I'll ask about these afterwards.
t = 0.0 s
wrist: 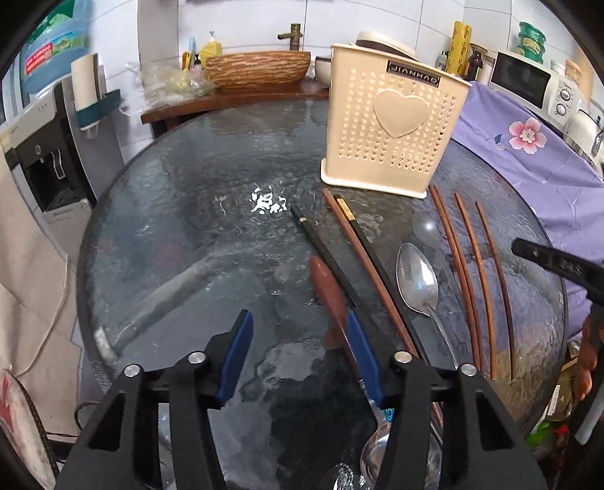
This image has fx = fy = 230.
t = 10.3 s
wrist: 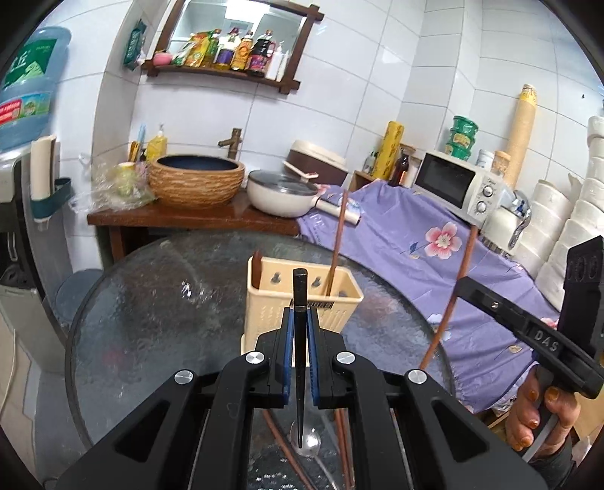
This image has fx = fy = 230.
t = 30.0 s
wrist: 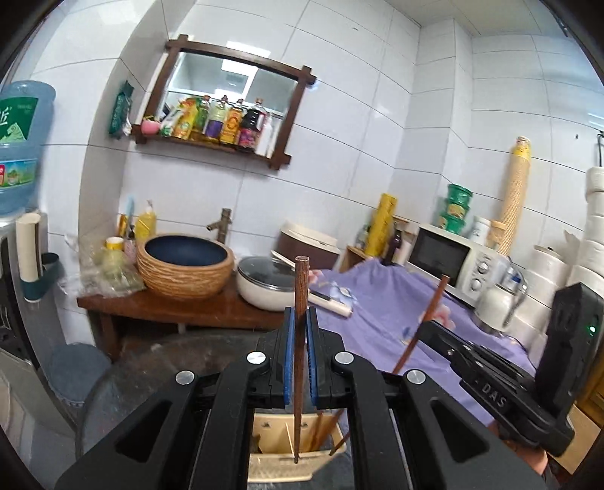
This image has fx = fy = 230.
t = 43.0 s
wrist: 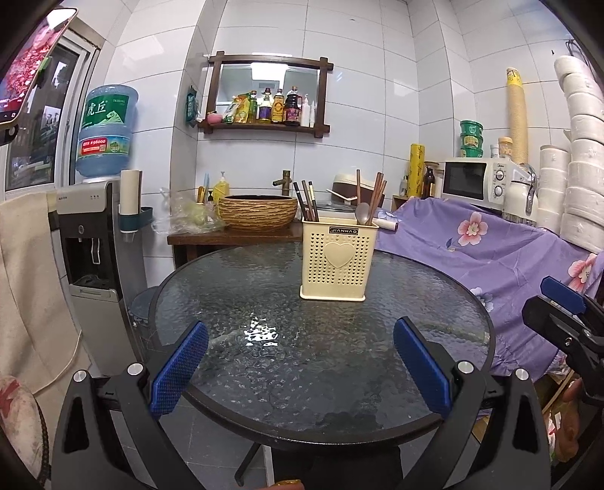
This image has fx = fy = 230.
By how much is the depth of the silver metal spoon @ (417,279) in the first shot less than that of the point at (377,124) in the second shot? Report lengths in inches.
41.3 inches.
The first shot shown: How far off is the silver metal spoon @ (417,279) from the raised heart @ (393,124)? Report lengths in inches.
5.8 inches.
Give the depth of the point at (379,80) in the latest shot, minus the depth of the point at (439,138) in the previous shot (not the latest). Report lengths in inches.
7.1 inches.
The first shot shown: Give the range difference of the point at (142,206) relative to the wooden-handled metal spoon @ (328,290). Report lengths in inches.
2.7 inches.
